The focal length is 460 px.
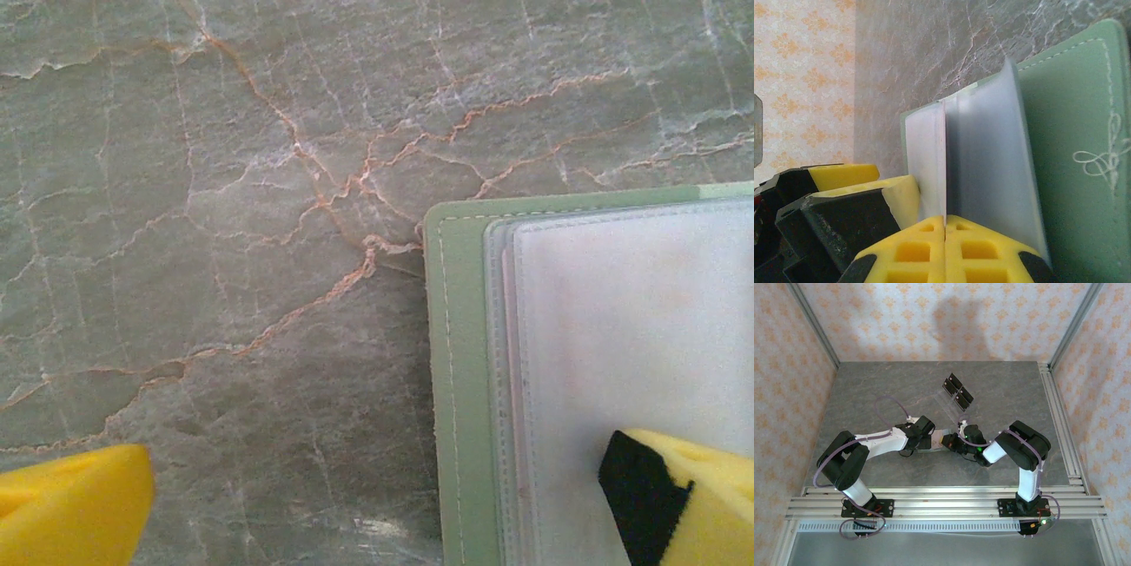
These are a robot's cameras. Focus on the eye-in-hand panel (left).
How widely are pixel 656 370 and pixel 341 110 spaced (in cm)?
8.9

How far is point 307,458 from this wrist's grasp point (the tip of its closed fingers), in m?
0.024

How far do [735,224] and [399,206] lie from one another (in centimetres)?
7.0

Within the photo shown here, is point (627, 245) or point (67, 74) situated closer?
point (627, 245)

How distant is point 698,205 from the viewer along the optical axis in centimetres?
9.5

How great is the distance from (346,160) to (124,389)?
0.078 metres

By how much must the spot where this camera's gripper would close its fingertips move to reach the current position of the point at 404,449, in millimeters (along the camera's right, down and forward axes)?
(7, 4, 14)

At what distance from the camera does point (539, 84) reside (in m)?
0.104

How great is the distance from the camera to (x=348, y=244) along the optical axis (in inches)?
4.27

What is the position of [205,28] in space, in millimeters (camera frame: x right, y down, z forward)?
(-40, -62, 112)

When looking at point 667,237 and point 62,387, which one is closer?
point 667,237

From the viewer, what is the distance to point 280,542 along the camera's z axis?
0.110 metres

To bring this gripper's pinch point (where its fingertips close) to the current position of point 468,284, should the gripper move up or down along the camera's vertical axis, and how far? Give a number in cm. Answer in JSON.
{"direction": "up", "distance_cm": 3.5}

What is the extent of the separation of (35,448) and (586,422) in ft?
0.438

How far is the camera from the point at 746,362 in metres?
0.095

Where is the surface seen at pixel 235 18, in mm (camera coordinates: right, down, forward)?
(-33, -64, 111)

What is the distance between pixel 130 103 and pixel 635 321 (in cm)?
12.7

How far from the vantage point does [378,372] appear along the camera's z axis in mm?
108

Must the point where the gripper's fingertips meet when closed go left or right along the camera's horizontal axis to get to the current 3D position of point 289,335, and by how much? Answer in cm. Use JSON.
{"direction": "left", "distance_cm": 2.1}

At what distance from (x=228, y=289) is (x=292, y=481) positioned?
0.048 m

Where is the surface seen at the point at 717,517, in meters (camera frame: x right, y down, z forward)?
(0.048, 0.033, 0.064)

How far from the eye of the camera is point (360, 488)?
0.108m

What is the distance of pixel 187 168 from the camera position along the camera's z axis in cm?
11.2

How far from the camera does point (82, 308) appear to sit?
0.379ft
